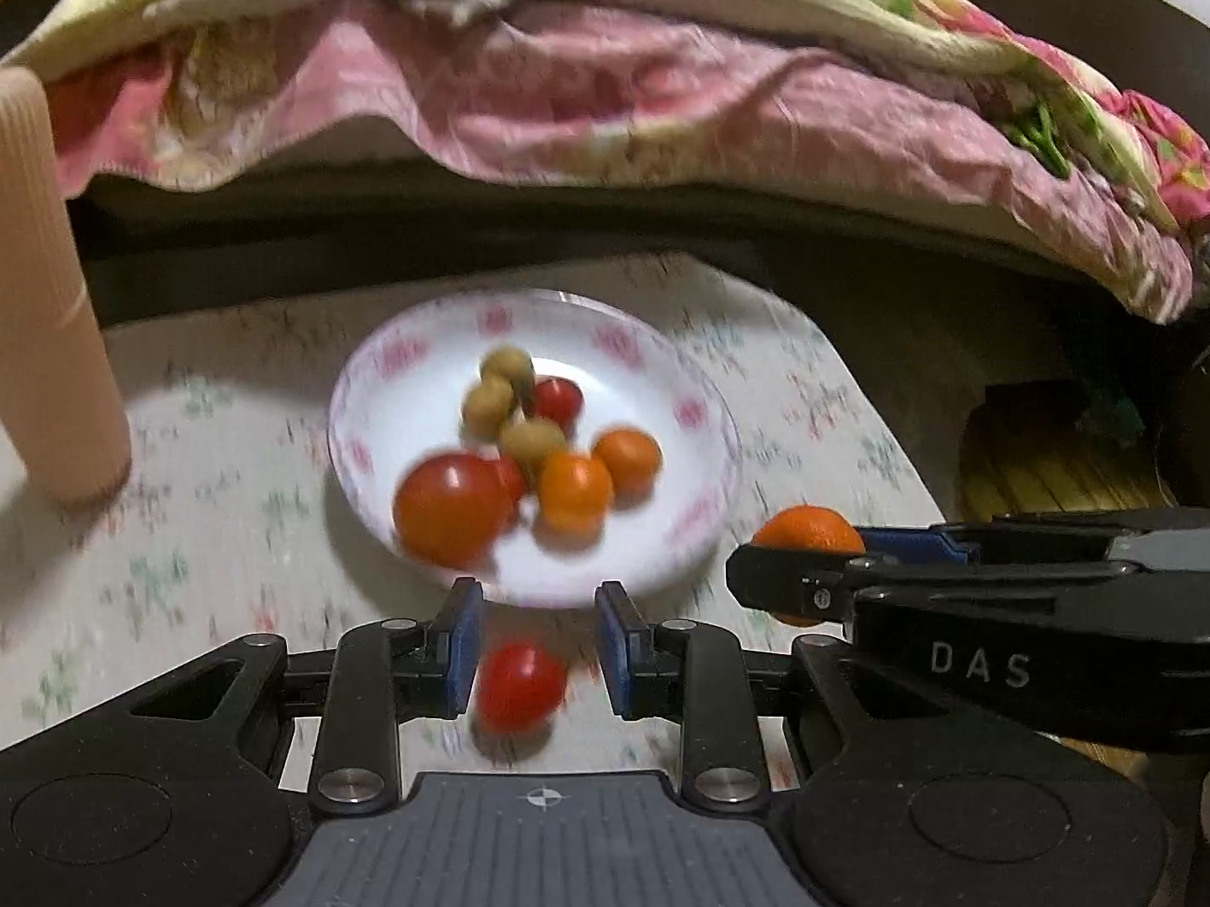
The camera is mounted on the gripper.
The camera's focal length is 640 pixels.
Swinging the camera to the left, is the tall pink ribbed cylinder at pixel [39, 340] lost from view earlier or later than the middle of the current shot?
Later
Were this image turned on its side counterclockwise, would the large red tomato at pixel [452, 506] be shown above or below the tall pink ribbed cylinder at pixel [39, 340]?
Above
